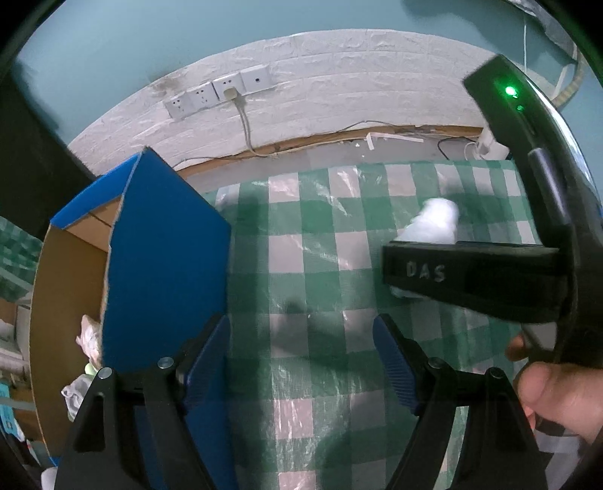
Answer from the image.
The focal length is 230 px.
If I'm looking through this camera, how far away is the blue cardboard box @ (162,264)?
1) 112 mm 2) 454 mm 3) 226 mm 4) 915 mm
-> 1) 112 mm
So how far away from us is pixel (368,172) in this picture?
1) 372 mm 2) 651 mm 3) 213 mm
-> 3) 213 mm
Tell me the distance from the viewpoint to pixel (462,421).
1) 277 mm 2) 127 mm
-> 2) 127 mm
dist the blue cardboard box @ (162,264) to pixel (410,149)?
1) 845 mm 2) 503 mm
-> 1) 845 mm
From where this photo was taken, how far away is pixel (262,94)?
1) 1878 mm 2) 1029 mm 3) 309 mm 4) 564 mm
-> 4) 564 mm
